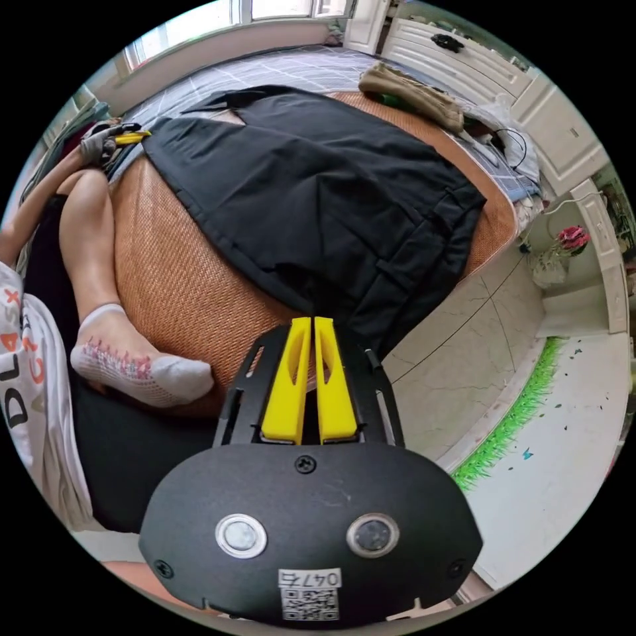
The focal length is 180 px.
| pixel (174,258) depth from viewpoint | 8 in |
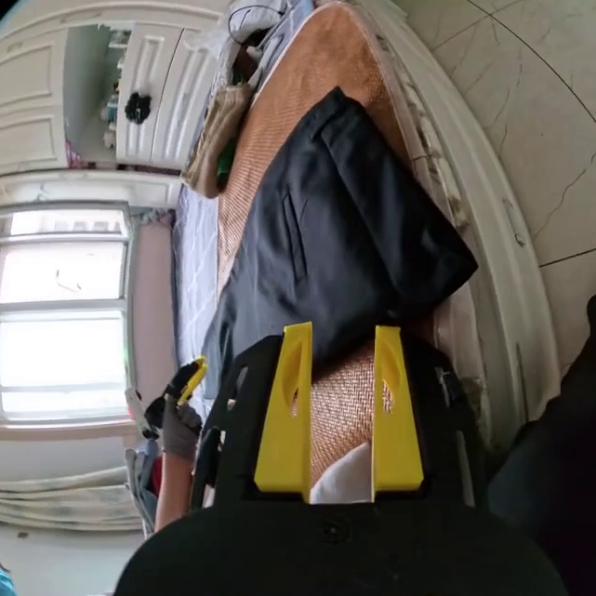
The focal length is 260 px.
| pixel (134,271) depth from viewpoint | 76 in |
